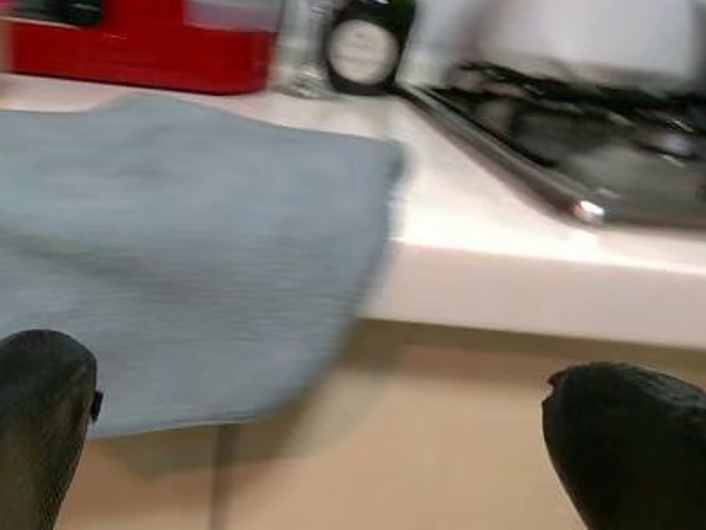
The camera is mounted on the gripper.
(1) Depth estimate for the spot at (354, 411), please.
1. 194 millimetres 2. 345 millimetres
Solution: 2
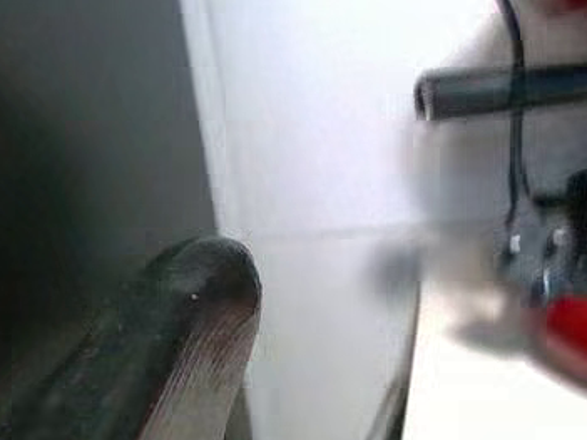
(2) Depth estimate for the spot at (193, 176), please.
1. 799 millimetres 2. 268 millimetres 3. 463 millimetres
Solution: 3
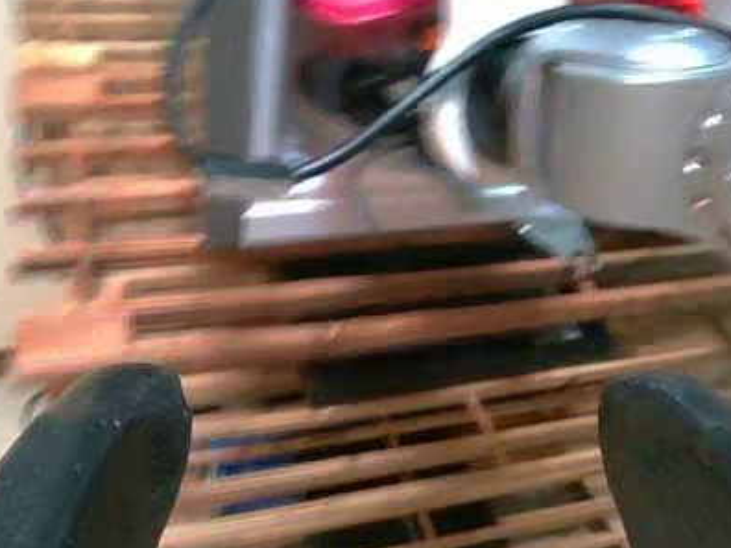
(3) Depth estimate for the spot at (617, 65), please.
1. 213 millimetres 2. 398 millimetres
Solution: 1
